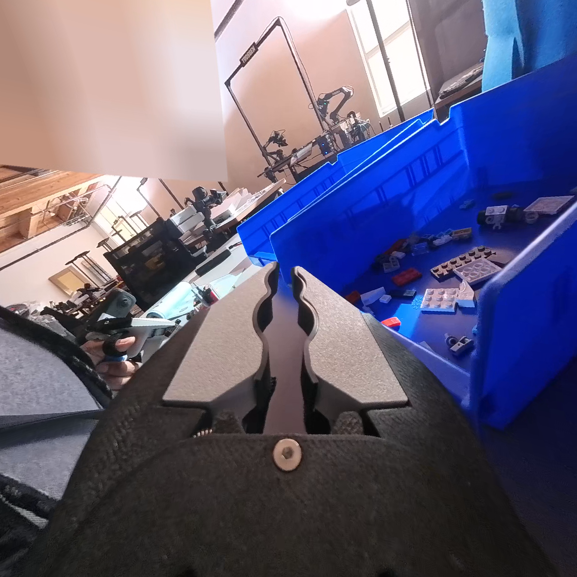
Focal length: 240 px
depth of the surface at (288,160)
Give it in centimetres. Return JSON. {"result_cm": 314.4}
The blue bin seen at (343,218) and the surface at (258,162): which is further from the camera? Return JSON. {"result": "surface at (258,162)"}
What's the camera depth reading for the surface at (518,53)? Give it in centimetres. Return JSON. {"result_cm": 24.9}
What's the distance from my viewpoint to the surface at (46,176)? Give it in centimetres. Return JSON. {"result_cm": 481.1}
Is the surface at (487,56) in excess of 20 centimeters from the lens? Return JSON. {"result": true}
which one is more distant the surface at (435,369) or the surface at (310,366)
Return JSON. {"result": "surface at (435,369)"}
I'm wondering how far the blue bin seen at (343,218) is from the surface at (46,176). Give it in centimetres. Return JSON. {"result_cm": 699.6}
